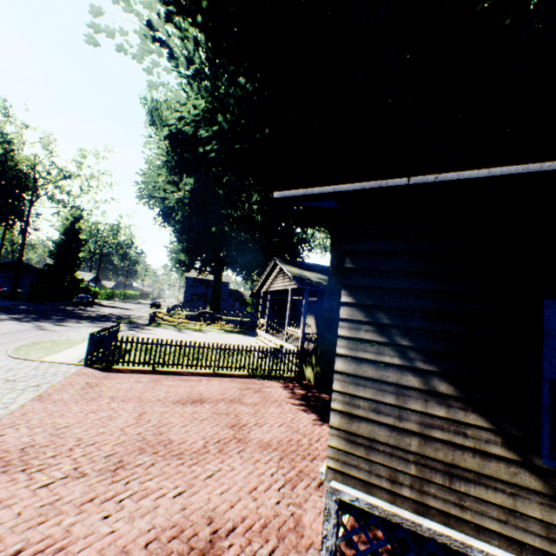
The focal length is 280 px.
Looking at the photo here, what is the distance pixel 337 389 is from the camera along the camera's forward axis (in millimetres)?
3662

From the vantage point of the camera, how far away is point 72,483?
14.5ft

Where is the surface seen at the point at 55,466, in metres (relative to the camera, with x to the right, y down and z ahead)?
(-3.83, 3.25, 4.78)

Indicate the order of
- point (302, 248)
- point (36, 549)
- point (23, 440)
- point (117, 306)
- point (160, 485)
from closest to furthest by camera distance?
point (36, 549)
point (160, 485)
point (23, 440)
point (302, 248)
point (117, 306)

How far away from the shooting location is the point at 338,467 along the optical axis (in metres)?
3.51

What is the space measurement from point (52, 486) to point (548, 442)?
6.54 meters

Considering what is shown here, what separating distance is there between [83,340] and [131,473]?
1364 cm

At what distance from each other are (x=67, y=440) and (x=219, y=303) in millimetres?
45229

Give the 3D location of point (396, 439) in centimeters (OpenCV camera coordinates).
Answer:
(139, 189, 326)

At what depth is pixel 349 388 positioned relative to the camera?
3592 millimetres

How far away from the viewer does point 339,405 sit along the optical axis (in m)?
3.62

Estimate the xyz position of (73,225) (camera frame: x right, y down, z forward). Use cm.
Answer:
(-4071, -1046, 5531)

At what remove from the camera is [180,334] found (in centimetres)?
2316

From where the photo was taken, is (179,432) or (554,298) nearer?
(554,298)

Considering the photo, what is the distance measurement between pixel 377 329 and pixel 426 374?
727 mm

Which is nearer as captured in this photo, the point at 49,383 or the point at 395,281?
the point at 395,281

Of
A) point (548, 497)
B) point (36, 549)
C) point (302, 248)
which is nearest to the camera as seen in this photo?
point (548, 497)

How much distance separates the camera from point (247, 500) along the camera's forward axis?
4.51m

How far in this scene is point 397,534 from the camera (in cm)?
319

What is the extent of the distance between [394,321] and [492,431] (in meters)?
1.42

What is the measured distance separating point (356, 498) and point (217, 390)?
7443 mm

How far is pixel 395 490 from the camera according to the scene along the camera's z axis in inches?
126

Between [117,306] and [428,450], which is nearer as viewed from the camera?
[428,450]
